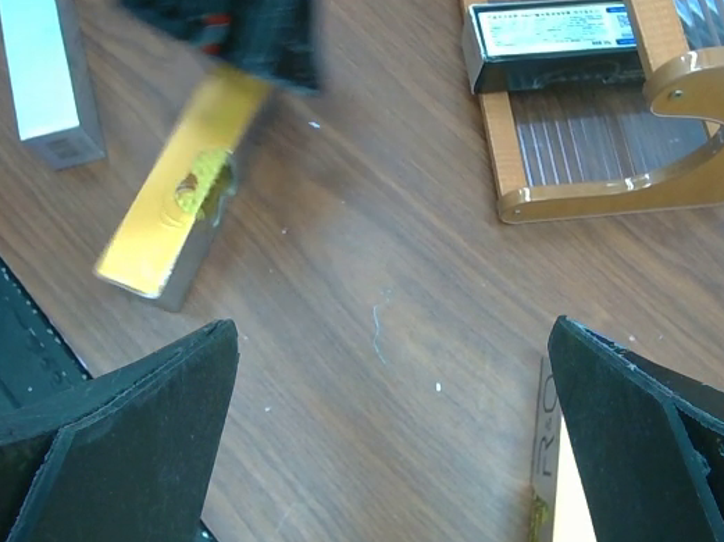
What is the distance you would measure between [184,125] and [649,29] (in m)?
0.277

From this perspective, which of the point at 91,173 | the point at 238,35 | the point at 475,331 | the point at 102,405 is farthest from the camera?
the point at 91,173

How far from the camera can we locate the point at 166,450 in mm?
109

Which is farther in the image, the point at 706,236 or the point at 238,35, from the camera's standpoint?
the point at 706,236

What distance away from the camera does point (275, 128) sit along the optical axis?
415 mm

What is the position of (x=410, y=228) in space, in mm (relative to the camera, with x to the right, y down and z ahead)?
(35, -30, 391)

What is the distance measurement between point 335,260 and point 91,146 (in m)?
0.188

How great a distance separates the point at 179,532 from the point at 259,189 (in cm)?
30.8

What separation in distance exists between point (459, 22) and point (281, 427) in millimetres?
345

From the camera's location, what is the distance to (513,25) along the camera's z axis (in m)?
0.365

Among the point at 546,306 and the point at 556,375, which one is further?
the point at 546,306

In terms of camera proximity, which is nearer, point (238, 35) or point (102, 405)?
point (102, 405)

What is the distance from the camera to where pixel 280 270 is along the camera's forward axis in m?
0.382

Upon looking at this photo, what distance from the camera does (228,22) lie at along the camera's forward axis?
282mm

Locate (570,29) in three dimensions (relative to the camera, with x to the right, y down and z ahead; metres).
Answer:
(0.144, -0.166, 0.364)

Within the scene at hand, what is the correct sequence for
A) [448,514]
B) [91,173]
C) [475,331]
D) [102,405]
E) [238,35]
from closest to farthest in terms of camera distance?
1. [102,405]
2. [238,35]
3. [448,514]
4. [475,331]
5. [91,173]

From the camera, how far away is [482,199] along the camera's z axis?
398mm

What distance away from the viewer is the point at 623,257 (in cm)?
38.4

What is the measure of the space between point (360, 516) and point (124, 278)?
0.661ft

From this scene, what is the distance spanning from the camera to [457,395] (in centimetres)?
35.6

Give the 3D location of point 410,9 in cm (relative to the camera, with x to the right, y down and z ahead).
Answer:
(4.1, -21.8, 44.9)

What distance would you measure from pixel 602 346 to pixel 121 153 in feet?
1.263

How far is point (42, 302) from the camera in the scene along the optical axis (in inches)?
14.77
